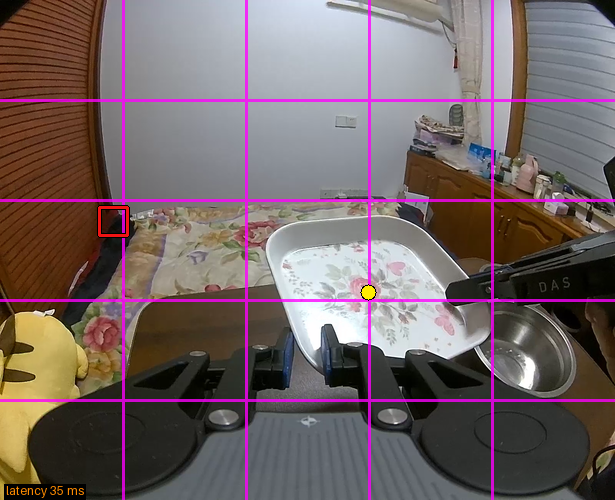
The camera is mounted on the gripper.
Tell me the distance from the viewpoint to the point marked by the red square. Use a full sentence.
The distance from the camera to the point marked by the red square is 98.2 cm.

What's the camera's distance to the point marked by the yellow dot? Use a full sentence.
The z-distance from the camera to the point marked by the yellow dot is 20.9 cm.

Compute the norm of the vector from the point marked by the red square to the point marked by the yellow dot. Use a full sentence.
The straight-line distance between the point marked by the red square and the point marked by the yellow dot is 118.0 cm.

